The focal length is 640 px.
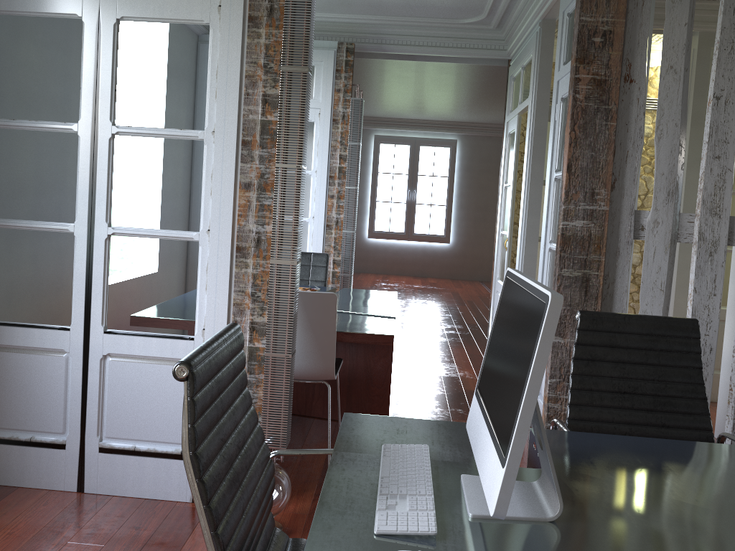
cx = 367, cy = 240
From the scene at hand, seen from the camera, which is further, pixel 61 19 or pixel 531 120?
pixel 531 120

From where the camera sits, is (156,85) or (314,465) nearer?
(156,85)

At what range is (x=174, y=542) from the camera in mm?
2456

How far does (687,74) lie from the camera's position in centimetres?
250

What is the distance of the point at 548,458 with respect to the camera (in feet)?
4.24

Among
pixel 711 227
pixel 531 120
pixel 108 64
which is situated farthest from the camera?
pixel 531 120

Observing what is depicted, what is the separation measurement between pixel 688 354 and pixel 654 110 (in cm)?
430

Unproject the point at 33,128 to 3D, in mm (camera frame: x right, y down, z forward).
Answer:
(-1438, -479, 2735)

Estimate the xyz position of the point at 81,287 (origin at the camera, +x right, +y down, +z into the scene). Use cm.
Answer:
(-124, 21, 275)

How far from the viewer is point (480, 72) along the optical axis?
7578 mm

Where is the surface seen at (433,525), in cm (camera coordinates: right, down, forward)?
(13, 54, 121)

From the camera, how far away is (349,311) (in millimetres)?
4035

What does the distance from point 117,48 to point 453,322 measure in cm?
562

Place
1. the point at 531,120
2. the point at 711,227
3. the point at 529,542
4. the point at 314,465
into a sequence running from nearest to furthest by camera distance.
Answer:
the point at 529,542 → the point at 711,227 → the point at 314,465 → the point at 531,120

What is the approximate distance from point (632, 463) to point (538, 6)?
3.66m

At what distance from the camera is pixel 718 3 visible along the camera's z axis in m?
4.64

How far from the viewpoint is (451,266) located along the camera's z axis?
40.4 feet

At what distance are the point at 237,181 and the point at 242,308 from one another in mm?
538

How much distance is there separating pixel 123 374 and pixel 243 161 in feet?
3.53

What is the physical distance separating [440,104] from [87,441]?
8.29 meters

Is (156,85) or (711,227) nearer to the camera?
(711,227)

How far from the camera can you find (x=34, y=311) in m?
2.78

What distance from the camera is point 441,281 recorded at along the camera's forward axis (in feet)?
38.5
